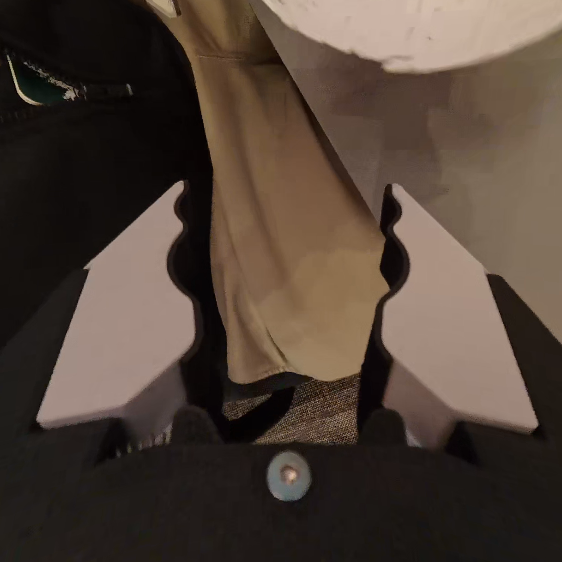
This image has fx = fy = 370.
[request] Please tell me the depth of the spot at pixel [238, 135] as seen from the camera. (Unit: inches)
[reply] It's roughly 9.5 inches from the lens.
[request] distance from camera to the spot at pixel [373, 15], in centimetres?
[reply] Estimated at 12.1 centimetres.
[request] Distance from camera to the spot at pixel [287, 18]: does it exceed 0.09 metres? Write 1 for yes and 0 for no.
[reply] 1
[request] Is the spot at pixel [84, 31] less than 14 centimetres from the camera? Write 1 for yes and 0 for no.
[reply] 0
